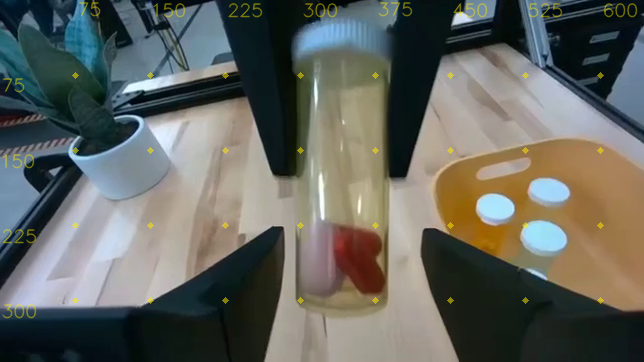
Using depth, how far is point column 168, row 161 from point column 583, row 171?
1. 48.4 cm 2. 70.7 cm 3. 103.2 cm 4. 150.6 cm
1. 48.4 cm
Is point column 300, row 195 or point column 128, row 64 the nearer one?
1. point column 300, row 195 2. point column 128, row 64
1. point column 300, row 195
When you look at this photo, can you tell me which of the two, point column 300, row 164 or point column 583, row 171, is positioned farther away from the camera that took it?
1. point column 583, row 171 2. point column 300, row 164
1. point column 583, row 171
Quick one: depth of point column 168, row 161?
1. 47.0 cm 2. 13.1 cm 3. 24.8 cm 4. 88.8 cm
1. 47.0 cm
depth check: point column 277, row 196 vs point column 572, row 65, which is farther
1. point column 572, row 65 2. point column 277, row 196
1. point column 572, row 65
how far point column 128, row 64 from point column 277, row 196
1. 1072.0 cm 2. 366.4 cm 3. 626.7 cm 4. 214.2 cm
2. 366.4 cm
